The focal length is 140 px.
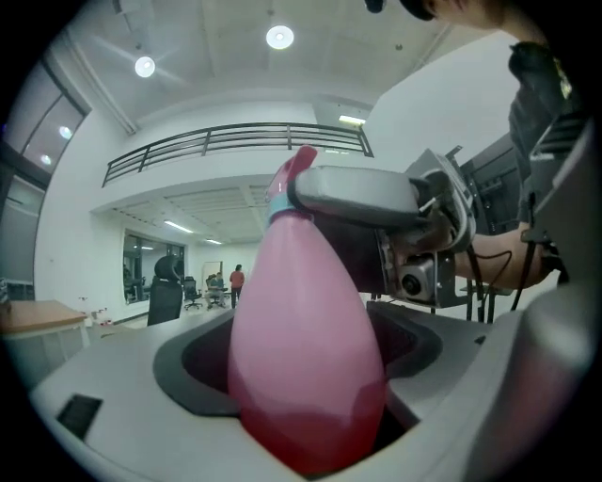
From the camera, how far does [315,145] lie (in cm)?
207.3

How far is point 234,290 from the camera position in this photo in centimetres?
356.1

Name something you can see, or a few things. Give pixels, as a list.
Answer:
- pink spray bottle [305,377]
